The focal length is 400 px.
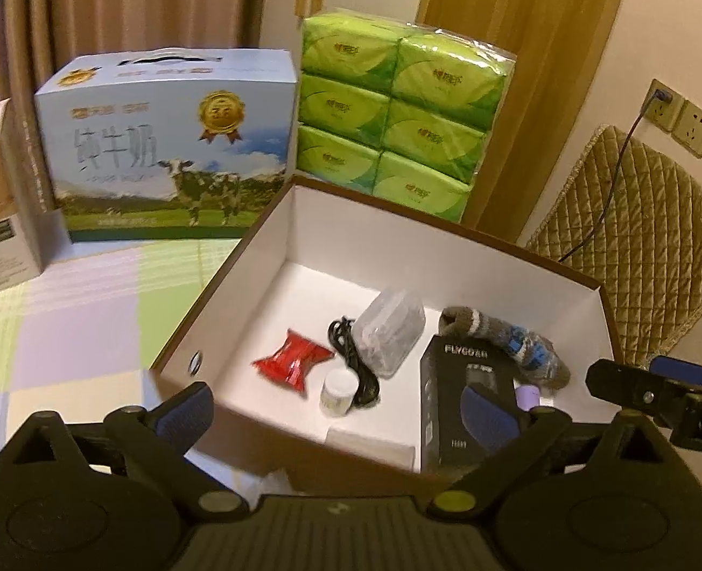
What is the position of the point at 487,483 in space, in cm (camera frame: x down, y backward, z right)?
(3.6, -6.5, 2.5)

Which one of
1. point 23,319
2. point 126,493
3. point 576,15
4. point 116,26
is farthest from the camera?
point 116,26

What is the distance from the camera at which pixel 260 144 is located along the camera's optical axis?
391 mm

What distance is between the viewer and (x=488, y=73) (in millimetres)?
389

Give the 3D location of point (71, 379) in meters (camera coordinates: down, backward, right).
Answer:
(0.088, -0.304, -0.262)

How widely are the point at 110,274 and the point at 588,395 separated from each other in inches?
20.45

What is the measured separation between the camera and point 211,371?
322 millimetres

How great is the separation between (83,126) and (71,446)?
384 millimetres

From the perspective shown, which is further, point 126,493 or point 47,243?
point 47,243

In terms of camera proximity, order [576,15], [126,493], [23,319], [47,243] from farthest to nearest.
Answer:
[576,15] > [47,243] > [23,319] > [126,493]

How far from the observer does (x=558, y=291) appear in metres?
0.385

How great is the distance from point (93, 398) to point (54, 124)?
27.8 centimetres

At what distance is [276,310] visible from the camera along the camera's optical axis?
0.412 meters

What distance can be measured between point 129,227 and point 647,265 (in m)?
0.886

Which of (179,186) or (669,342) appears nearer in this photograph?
(179,186)

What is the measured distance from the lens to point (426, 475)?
20.0 cm

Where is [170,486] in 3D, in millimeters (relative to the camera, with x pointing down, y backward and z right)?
(37, -61, -33)

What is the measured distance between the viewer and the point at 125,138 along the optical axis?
34.4 centimetres

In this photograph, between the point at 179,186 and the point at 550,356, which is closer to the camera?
the point at 550,356

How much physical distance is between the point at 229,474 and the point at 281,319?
0.556ft

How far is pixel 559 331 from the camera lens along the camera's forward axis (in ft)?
1.367

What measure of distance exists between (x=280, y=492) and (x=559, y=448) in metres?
0.218

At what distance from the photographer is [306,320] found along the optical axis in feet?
1.346
